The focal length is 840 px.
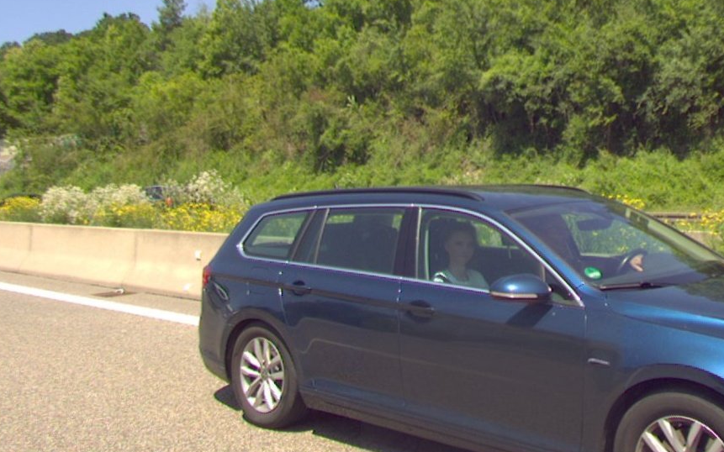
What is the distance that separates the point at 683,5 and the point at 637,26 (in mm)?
3924

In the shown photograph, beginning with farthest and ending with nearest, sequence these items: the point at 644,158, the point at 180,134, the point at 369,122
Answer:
the point at 180,134, the point at 369,122, the point at 644,158

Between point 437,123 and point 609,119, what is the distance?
11.0 m

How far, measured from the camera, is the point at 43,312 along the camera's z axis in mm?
10772

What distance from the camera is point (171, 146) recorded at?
73.3 metres

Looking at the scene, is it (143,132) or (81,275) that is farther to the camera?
(143,132)

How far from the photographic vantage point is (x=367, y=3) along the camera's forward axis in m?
64.1

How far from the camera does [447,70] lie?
142 feet

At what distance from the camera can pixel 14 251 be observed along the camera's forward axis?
15.4 m

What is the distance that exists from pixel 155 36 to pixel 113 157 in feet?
38.6

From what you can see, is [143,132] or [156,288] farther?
[143,132]

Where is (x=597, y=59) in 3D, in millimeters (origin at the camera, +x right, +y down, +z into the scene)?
(11204, -7670, 38477)

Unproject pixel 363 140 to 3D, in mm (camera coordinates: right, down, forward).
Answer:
(169, -4907, 49349)

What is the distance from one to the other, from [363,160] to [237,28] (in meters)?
26.9

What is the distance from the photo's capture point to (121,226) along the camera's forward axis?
46.0 ft

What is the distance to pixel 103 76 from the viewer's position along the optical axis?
81629mm

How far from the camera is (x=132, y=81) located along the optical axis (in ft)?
262

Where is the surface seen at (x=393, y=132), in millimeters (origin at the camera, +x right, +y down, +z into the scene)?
(1947, -5320, 48845)

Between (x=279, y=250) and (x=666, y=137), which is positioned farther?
(x=666, y=137)

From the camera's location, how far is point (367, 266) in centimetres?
530

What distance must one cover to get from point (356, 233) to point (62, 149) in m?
75.8

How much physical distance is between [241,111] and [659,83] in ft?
108

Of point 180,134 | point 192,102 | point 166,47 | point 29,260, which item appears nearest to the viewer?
point 29,260
